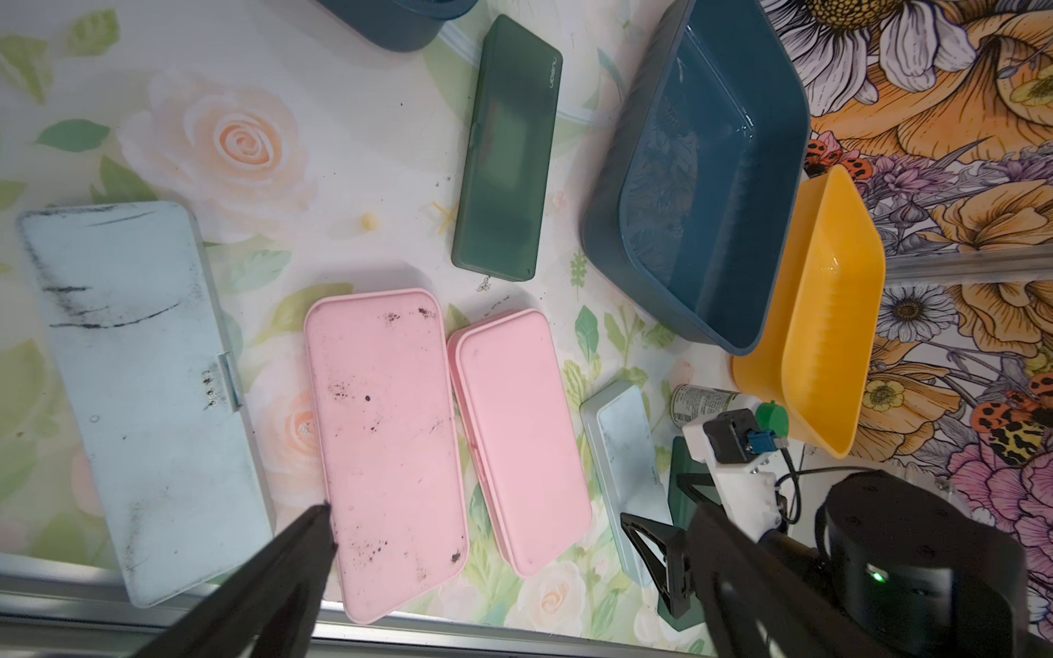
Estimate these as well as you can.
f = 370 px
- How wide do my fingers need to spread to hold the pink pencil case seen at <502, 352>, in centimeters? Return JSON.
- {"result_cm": 8.9}
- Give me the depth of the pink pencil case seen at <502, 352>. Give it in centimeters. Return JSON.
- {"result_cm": 28.3}
